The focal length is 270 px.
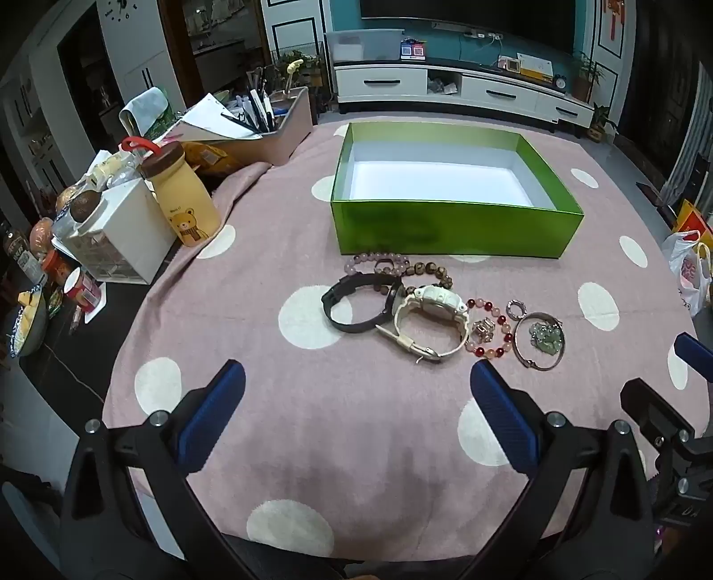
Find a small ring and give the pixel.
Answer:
(517, 308)

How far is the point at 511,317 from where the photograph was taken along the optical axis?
0.778 ft

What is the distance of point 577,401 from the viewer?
17.7cm

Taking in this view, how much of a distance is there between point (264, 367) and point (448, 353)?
0.526 feet

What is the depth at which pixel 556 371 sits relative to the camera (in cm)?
19.8

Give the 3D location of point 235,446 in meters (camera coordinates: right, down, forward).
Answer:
(-0.104, 0.139, 0.187)

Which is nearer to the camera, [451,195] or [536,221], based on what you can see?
[536,221]

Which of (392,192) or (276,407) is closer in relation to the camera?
(276,407)

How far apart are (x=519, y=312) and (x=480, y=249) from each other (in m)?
0.081

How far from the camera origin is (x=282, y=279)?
28.8 cm

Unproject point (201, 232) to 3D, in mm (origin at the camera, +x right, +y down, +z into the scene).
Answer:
(-212, -69, 327)

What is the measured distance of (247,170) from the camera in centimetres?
39.9

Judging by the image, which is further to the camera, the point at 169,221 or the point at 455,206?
the point at 169,221

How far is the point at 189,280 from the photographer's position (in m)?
0.299

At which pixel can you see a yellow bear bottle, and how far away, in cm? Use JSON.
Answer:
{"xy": [185, 196], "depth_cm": 28.6}

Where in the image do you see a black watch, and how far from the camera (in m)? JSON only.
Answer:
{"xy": [357, 304], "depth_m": 0.263}

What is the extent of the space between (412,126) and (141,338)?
457 mm

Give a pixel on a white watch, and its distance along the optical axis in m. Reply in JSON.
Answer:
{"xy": [435, 319], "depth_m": 0.246}

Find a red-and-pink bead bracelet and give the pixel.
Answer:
(488, 328)

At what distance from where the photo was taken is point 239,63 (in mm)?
2490

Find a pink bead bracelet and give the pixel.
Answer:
[377, 261]

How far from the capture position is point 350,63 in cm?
134.3

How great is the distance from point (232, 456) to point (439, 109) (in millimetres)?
2062
